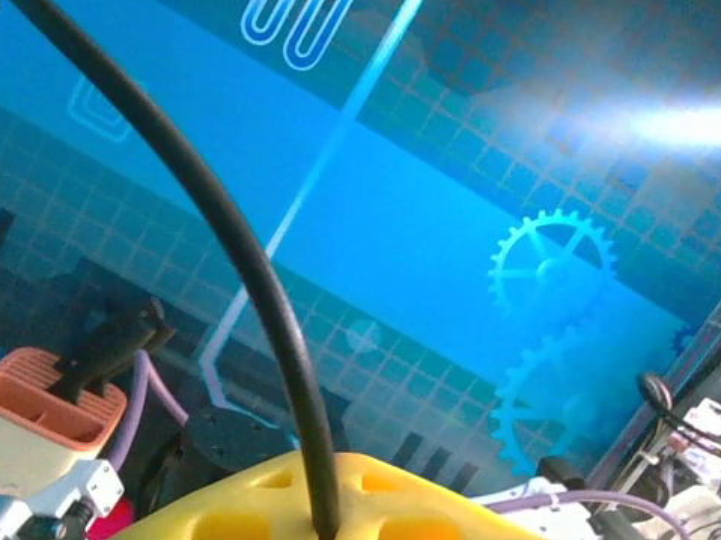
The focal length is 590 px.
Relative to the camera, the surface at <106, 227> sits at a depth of 0.676 m.
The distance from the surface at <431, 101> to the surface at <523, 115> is 0.106 m.
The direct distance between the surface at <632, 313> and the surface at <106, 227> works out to 0.650 m.
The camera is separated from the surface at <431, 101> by 0.668 m.
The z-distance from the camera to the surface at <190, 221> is 0.681 m.
